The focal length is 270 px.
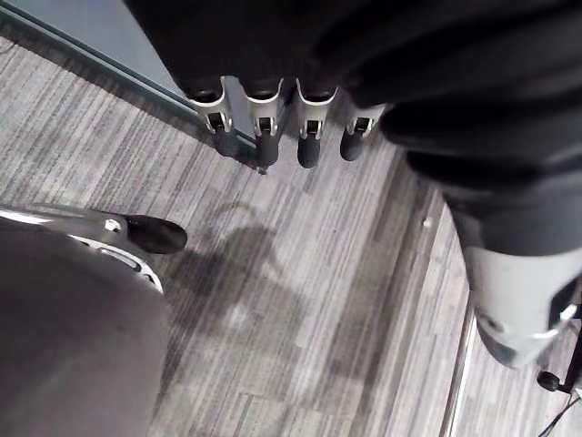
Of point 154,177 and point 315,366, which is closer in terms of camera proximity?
point 154,177

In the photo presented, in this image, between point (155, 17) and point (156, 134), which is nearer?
point (155, 17)

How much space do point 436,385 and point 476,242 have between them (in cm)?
85.6

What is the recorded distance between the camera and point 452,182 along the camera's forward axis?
70 mm

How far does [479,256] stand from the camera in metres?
0.08

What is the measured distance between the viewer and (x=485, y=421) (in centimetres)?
80.4

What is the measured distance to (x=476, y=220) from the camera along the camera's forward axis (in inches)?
2.95

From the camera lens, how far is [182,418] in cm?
52.7

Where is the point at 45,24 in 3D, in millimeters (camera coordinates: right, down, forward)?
(-356, -282, 379)

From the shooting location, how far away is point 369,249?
2.278ft

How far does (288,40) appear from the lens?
67 mm

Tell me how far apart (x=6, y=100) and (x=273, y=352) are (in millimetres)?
671

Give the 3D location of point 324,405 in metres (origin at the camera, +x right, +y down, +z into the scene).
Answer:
(0.057, 0.408, 0.632)

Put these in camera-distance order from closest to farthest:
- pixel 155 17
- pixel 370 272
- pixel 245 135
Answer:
pixel 155 17 → pixel 245 135 → pixel 370 272

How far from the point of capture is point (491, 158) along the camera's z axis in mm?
61

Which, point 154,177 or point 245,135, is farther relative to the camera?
point 154,177

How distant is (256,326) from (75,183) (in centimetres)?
43.2

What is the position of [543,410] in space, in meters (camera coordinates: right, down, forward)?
(0.801, 0.603, 0.898)

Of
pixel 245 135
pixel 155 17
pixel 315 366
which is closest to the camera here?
pixel 155 17

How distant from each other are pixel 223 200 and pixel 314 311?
320 mm

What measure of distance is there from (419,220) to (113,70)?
0.72 meters

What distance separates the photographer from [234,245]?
1.906 ft

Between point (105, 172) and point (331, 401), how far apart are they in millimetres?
674
